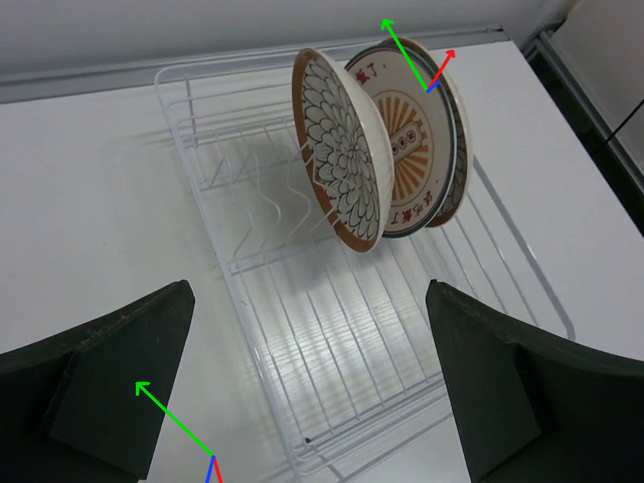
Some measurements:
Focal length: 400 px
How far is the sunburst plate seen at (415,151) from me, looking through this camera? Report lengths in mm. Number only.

394

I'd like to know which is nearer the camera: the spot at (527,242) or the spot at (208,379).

spot at (208,379)

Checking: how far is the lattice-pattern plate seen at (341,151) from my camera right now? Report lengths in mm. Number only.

429

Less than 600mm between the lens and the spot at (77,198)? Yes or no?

Yes

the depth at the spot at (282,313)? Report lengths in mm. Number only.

439

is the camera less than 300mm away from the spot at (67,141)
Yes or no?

No

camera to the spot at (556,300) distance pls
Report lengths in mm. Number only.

538

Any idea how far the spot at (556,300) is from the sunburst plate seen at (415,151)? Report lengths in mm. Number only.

320

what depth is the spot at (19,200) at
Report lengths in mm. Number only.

411

